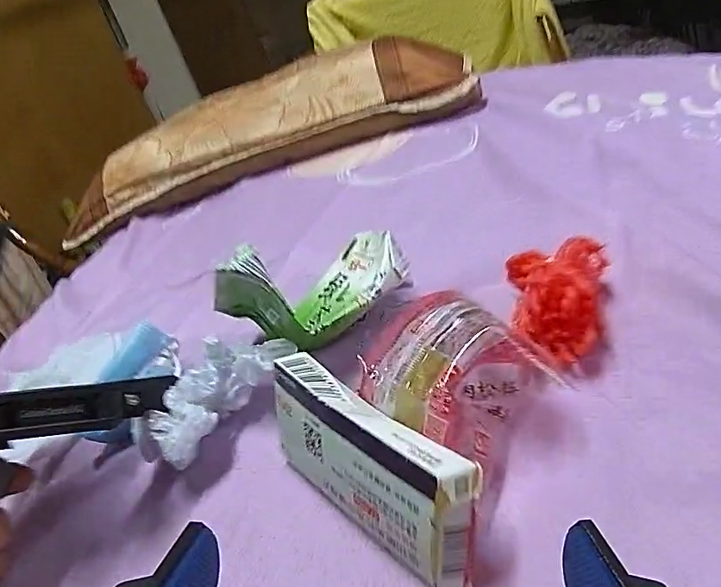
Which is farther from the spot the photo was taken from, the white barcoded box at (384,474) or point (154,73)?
point (154,73)
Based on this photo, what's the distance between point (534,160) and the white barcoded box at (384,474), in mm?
339 millimeters
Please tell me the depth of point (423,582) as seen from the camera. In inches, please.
6.2 inches
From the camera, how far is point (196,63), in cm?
240.9 centimeters
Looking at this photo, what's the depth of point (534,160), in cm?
41.7 centimeters
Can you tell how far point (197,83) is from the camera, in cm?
247.8 centimeters
